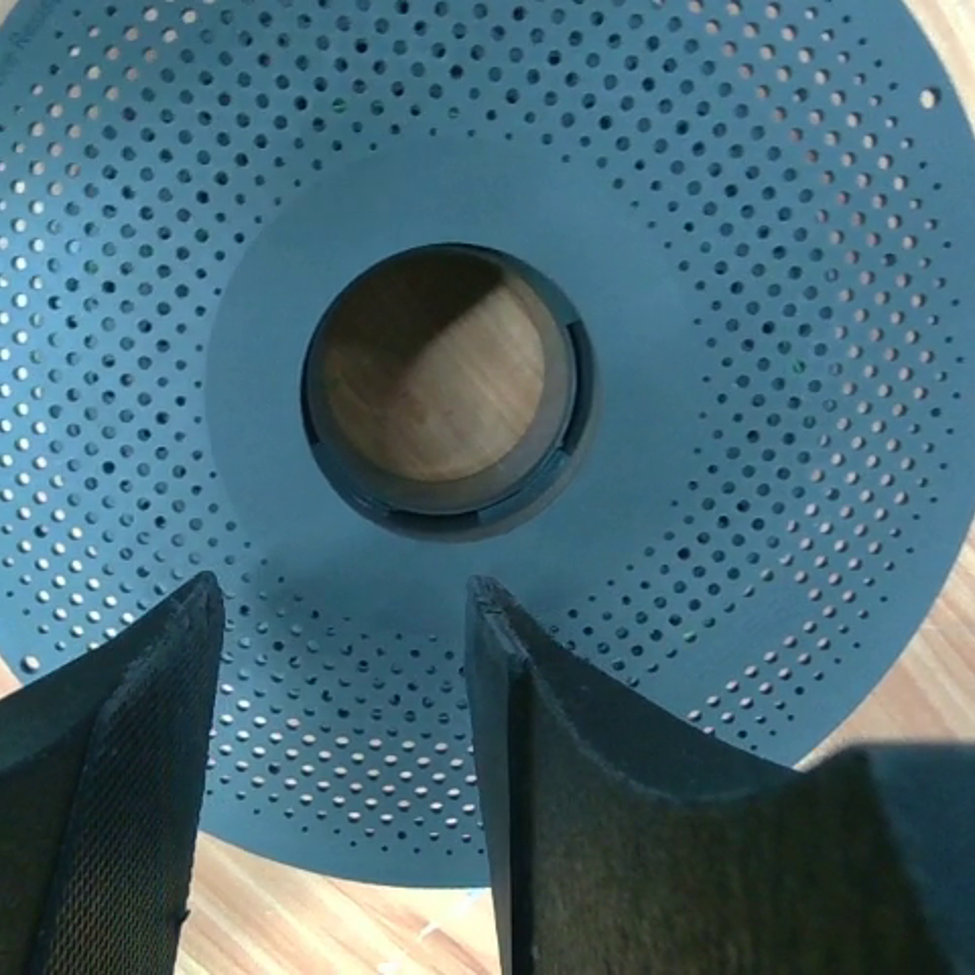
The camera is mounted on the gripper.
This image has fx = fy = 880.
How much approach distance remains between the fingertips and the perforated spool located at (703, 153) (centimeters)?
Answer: Approximately 5.8 centimetres
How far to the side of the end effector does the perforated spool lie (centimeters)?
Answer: 6.1 centimetres to the right
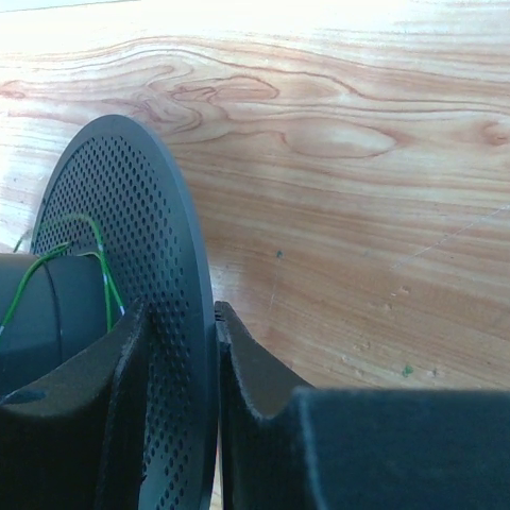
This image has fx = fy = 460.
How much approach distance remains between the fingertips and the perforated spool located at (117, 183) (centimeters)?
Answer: Approximately 4.8 centimetres
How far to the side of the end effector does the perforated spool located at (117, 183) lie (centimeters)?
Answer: 2.7 centimetres to the left
